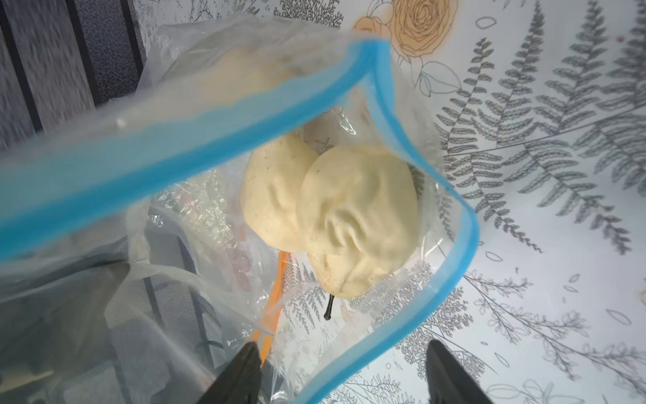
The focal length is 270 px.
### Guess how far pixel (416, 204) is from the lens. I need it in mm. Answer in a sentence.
Pixel (416, 204) lies at roughly 153 mm from the camera.

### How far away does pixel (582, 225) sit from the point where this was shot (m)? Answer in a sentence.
Measured from the camera, pixel (582, 225) is 0.112 m away.

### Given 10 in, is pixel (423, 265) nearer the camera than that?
yep

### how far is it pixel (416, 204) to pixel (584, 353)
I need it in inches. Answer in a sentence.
The distance separating pixel (416, 204) and pixel (584, 353) is roughly 4.0 in.

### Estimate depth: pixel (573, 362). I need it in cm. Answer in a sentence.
Along the camera's viewing axis, pixel (573, 362) is 12.5 cm out.

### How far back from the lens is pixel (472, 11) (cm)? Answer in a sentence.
Pixel (472, 11) sits 12.6 cm from the camera.

